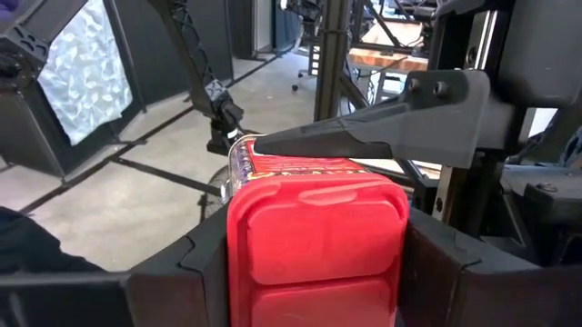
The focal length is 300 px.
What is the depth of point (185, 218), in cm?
166.8
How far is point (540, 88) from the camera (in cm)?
8.7
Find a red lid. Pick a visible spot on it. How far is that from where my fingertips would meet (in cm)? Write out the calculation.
Where the fingertips would meet: pixel (317, 212), depth: about 10.9 cm
Red lid: pixel (313, 245), depth: about 7.5 cm
Forward = object depth - fingertip depth = 7.5 - 10.9 = -3.4 cm
Right of the fingertips: about -0.4 cm
Down from the fingertips: about 0.2 cm
Distance = sqrt(forward^2 + right^2 + down^2) = sqrt((-3.4)^2 + (-0.4)^2 + 0.2^2) = 3.4 cm
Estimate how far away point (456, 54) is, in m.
0.130
